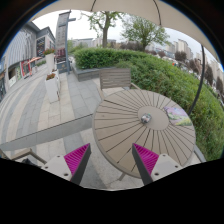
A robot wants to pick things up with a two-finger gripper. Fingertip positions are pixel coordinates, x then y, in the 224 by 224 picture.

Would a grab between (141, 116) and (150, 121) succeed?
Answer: Yes

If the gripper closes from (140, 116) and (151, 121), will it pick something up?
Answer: Yes

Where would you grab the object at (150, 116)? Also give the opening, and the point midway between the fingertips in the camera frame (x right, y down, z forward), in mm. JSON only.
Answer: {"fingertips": [[141, 116], [151, 121]], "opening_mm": 76, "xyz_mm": [230, 47, 557]}

